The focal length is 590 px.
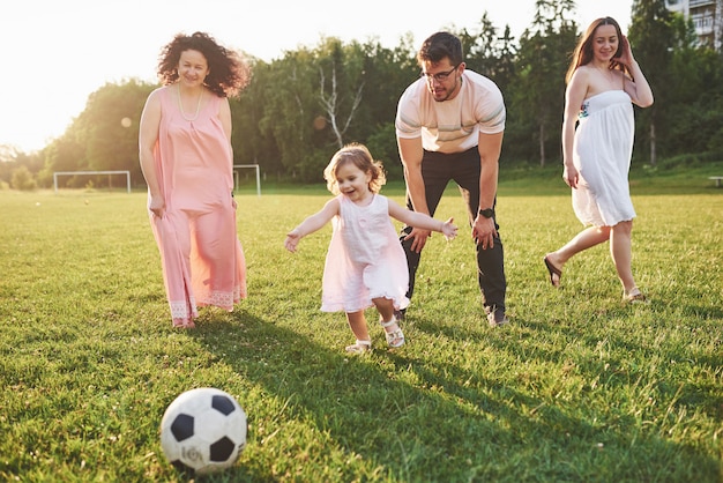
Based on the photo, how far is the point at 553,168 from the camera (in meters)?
35.5

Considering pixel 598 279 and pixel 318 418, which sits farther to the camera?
pixel 598 279

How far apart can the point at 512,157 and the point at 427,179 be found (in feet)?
137

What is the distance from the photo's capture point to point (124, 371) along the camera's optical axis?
372cm

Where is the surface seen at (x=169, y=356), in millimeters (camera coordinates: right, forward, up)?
(-1286, 3977, -768)

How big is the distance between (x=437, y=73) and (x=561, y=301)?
2468 mm

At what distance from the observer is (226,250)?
5.02 meters

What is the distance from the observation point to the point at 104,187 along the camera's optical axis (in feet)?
184

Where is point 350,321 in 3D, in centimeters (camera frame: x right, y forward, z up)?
(-7, 406, -55)

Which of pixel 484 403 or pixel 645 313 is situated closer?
pixel 484 403

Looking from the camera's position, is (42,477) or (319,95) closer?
(42,477)

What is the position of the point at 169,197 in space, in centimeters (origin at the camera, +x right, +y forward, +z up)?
(-157, 486, 36)

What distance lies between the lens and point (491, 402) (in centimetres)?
311

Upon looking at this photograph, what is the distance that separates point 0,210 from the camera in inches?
794

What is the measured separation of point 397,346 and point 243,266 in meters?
1.85

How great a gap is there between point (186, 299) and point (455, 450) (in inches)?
111

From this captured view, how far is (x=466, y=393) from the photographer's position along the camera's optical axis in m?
3.23

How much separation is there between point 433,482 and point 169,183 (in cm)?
343

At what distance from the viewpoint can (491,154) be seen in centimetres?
429

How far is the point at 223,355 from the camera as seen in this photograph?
401 cm

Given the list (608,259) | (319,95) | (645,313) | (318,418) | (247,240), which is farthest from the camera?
(319,95)

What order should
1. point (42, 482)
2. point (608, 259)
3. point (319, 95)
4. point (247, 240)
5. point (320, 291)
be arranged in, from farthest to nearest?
point (319, 95)
point (247, 240)
point (608, 259)
point (320, 291)
point (42, 482)

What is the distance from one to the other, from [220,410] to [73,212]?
61.5 ft
